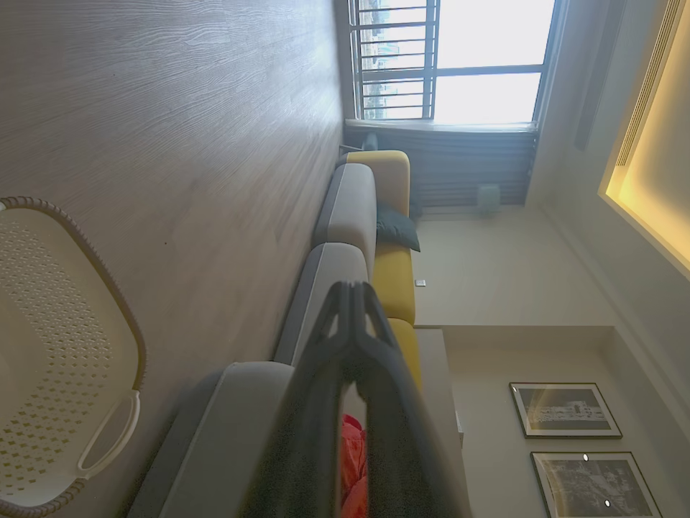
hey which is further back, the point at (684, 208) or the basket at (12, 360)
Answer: the point at (684, 208)
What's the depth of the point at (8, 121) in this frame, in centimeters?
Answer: 46.1 centimeters
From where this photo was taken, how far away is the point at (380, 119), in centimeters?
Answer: 397.4 centimeters
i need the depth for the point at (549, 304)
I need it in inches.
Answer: 114.6 inches
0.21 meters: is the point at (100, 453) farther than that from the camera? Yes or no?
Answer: yes
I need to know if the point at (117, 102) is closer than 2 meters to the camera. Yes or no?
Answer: yes
